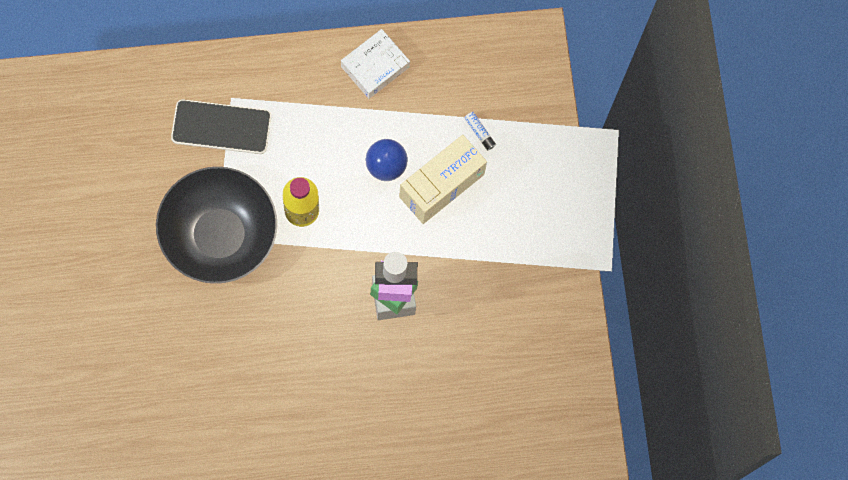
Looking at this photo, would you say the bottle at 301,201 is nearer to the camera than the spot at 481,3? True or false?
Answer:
True.
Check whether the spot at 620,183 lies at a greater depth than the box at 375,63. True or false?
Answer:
True.
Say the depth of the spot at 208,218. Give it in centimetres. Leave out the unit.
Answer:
288
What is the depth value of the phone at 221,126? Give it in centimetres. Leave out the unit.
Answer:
291
